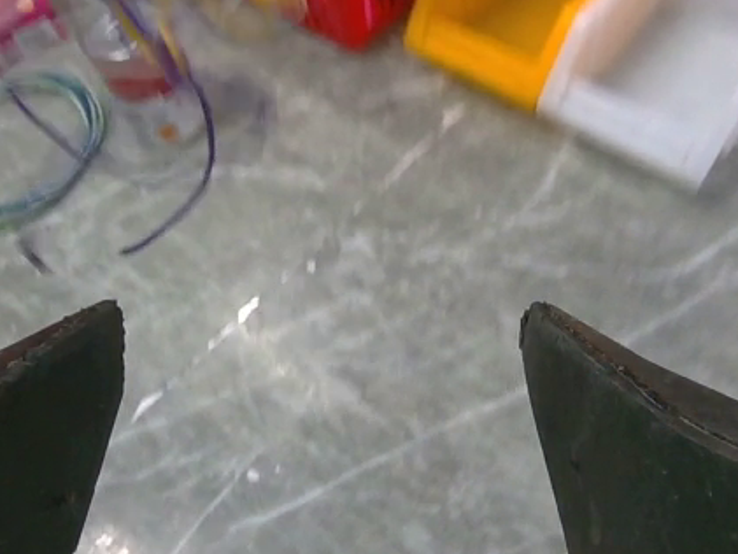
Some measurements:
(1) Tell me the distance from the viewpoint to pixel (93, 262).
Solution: Roughly 50.3 centimeters.
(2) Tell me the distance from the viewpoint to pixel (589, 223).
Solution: Roughly 46.3 centimeters.
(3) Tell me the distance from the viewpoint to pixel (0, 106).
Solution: Roughly 60.3 centimeters.
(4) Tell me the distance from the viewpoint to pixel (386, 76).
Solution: Roughly 55.5 centimeters.
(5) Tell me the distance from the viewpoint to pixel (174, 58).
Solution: Roughly 49.5 centimeters.
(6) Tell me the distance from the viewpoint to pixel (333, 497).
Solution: Roughly 39.9 centimeters.
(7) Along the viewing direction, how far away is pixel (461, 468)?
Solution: Roughly 39.7 centimeters.
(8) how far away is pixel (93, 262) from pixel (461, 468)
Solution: Roughly 30.1 centimeters.
